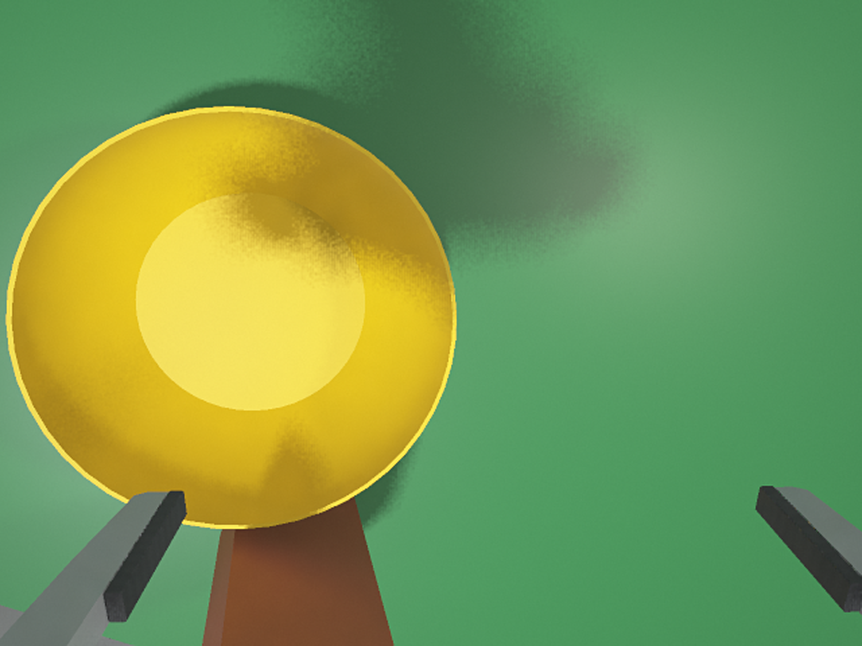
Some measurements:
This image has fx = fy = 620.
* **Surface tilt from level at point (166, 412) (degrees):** 56°
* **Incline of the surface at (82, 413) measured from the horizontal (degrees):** 71°
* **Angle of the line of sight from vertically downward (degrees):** 18°
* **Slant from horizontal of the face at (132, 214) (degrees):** 57°
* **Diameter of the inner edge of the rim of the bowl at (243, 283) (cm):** 12.8 cm
